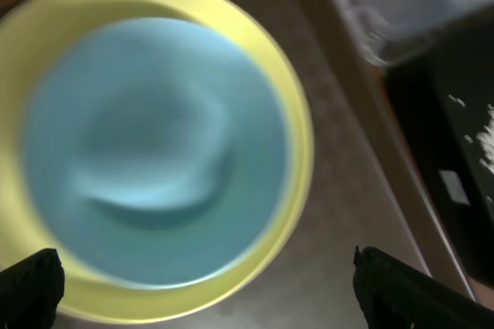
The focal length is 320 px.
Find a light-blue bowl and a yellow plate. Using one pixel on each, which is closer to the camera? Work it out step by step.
Light-blue bowl: at (157, 153), depth: about 18.3 cm
Yellow plate: at (26, 42), depth: about 16.2 cm
Depths: 16.2 < 18.3
Closer: yellow plate
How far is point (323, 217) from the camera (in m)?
0.21
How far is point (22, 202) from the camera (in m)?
0.17
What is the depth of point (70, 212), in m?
0.17
